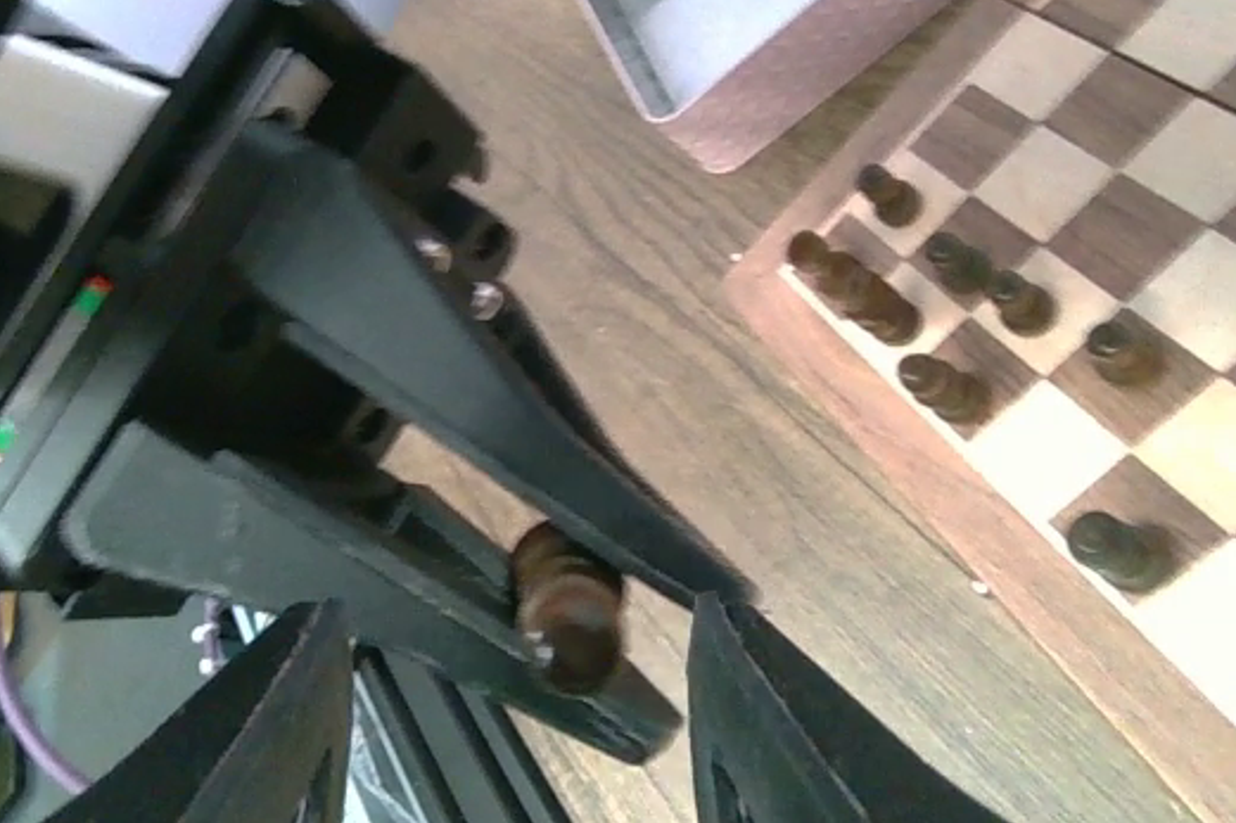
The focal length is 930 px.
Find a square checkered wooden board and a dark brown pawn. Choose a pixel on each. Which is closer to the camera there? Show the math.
Square checkered wooden board: at (1101, 179), depth ~ 28.0 cm
Dark brown pawn: at (568, 594), depth ~ 10.4 cm
Comparison: 10.4 < 28.0
Closer to the camera: dark brown pawn
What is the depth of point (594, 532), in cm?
11.2
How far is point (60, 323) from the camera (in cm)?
13.0
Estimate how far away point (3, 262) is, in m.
0.106
